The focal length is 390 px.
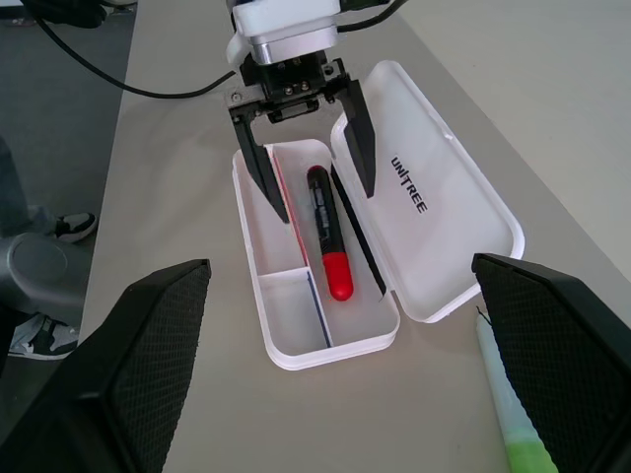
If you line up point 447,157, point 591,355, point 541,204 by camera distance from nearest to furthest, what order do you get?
1. point 591,355
2. point 447,157
3. point 541,204

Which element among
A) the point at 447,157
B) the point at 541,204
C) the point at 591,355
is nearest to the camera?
the point at 591,355

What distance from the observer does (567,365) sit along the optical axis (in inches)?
2.61

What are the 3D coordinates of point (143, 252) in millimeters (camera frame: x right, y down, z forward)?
(-125, 13, 294)

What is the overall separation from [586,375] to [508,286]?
2.7cm

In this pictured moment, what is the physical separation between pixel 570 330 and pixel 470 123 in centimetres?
39.4

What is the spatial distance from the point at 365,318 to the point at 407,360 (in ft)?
0.119

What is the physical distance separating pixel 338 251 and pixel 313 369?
3.19 inches

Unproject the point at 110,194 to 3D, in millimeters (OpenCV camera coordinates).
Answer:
(-171, -36, 334)

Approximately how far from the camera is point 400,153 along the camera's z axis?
27.0cm

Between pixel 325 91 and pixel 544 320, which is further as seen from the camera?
pixel 325 91

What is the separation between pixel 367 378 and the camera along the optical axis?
23.2 cm

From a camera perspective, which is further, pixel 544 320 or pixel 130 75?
pixel 130 75

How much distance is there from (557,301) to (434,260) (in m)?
0.168

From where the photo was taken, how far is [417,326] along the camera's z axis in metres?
0.254

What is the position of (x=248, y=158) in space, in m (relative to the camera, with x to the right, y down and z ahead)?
(-0.038, -0.049, 0.246)

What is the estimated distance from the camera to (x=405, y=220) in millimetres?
259

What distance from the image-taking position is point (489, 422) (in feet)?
0.723

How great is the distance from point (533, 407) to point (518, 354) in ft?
0.034

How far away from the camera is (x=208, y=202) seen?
1.068 ft

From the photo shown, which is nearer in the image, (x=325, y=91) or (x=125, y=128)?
(x=325, y=91)

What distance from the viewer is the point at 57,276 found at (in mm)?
435

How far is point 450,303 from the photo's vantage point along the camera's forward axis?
0.216m
